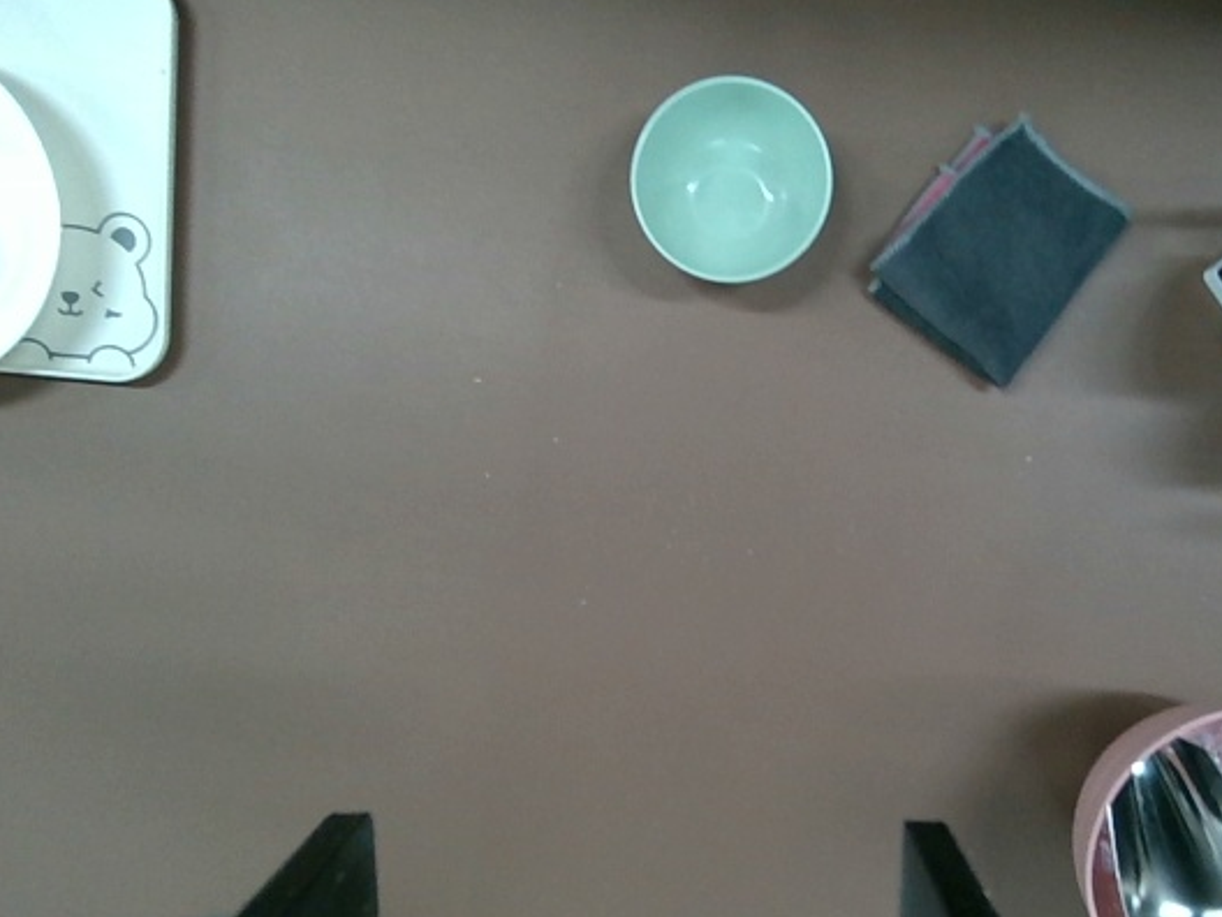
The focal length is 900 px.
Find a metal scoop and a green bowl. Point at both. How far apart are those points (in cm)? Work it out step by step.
Metal scoop: pixel (1204, 892), depth ≈ 55.9 cm
Green bowl: pixel (732, 165), depth ≈ 57.1 cm
Offset across the image ≈ 54.9 cm
Depth offset = 57.1 - 55.9 = 1.2 cm
Straight-line distance = sqrt(offset across the image^2 + depth offset^2) = sqrt(54.9^2 + 1.2^2) = 54.9 cm
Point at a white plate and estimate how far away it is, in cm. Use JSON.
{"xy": [8, 186], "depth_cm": 58.4}
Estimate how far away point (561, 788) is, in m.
0.62
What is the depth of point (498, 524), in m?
0.61
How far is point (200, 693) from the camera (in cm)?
62.1
